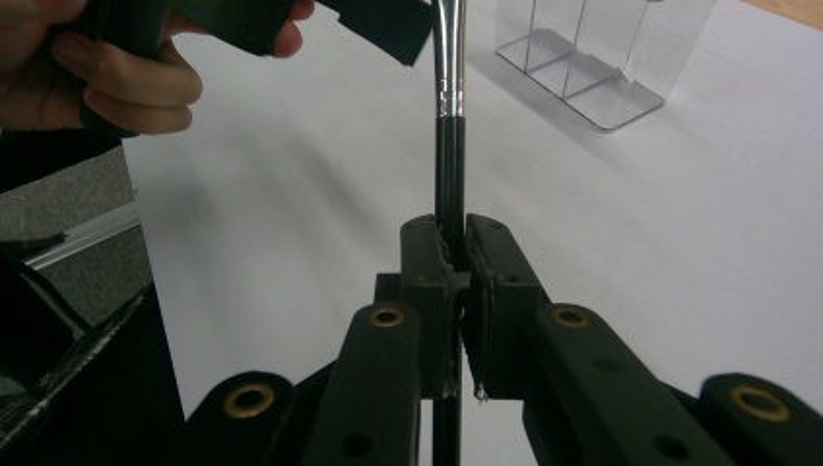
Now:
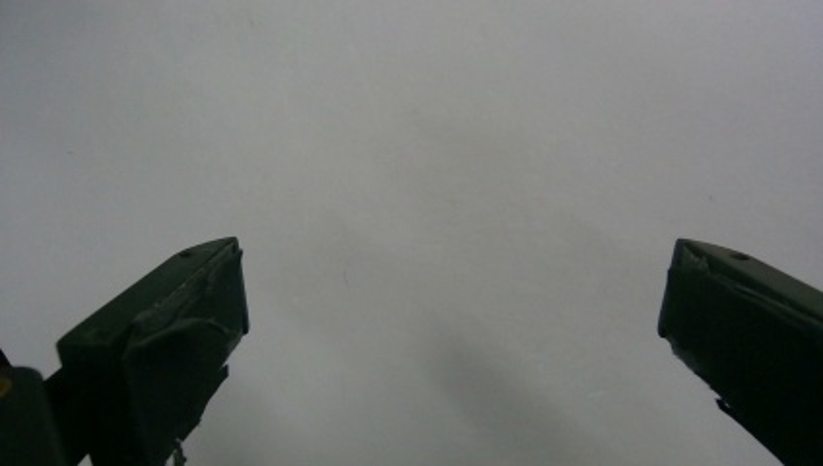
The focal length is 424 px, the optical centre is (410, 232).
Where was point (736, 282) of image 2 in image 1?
on the gripper
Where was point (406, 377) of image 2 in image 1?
out of view
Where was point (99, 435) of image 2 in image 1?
on the gripper
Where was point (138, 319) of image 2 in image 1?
on the gripper
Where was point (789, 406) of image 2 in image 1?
on the gripper
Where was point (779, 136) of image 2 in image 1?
out of view
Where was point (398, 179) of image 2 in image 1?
out of view
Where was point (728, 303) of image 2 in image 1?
on the gripper
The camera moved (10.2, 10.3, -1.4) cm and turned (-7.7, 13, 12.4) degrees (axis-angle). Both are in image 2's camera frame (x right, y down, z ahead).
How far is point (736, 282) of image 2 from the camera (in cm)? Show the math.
Match in image 1: it moves with the camera, so can't triangulate
Estimated depth ~ 7.2 cm
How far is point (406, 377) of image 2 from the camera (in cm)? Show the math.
Match in image 1: out of view, so can't triangulate
Estimated depth ~ 15.5 cm
